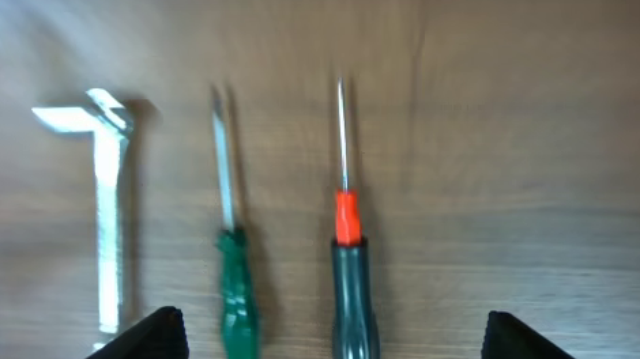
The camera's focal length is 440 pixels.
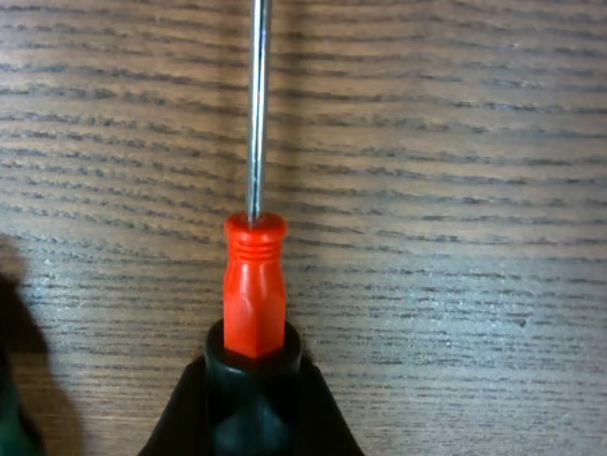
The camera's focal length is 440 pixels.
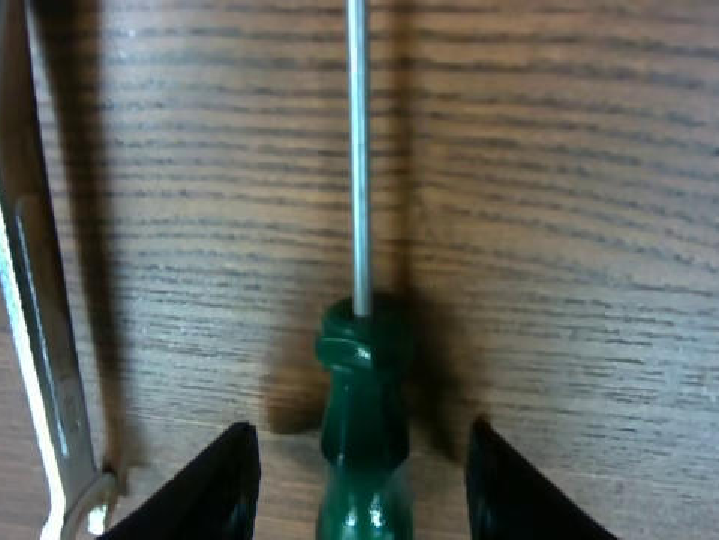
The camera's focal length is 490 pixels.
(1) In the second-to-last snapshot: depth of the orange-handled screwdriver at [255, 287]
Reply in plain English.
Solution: The depth of the orange-handled screwdriver at [255, 287] is 71 mm.
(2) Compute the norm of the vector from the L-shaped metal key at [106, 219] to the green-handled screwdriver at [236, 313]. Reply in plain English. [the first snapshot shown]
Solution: The direct distance between the L-shaped metal key at [106, 219] and the green-handled screwdriver at [236, 313] works out to 78 mm.
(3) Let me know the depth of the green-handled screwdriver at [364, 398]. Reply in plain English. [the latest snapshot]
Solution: The green-handled screwdriver at [364, 398] appears at a camera distance of 79 mm.
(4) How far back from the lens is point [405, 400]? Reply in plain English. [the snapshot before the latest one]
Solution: The depth of point [405, 400] is 105 mm.
